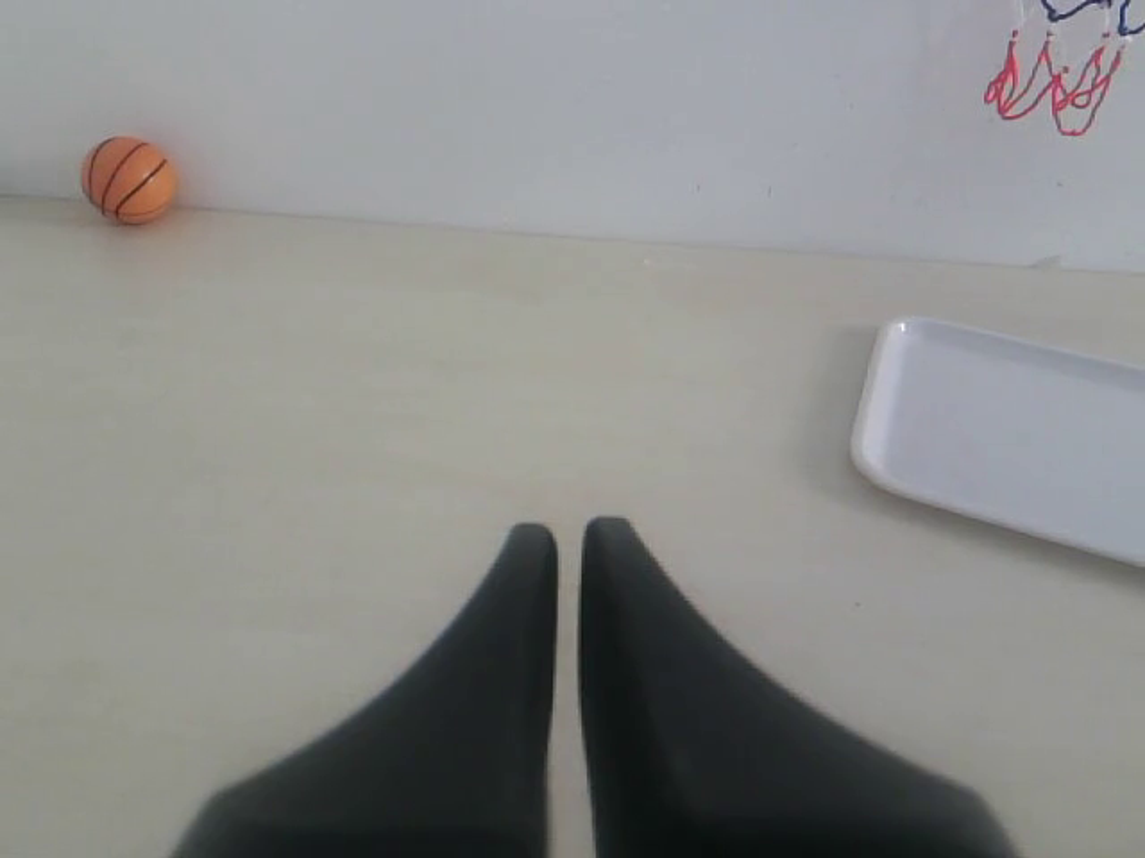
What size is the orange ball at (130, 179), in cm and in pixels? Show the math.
True span ≈ 6.3 cm
Endpoints: (100, 210), (162, 148)
Span in pixels = √((162 − 100)² + (210 − 148)²) = 88 px
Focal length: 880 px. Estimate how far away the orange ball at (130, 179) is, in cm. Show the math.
Depth = focal length × true span / span in pixels = 880 × 6.3 / 88 = 63.0 cm
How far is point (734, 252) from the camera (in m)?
0.691
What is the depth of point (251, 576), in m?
0.376
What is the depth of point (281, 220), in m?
0.695
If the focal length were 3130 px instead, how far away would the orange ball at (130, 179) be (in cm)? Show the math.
Depth = focal length × true span / span in pixels = 3130 × 6.3 / 88 = 224.1 cm
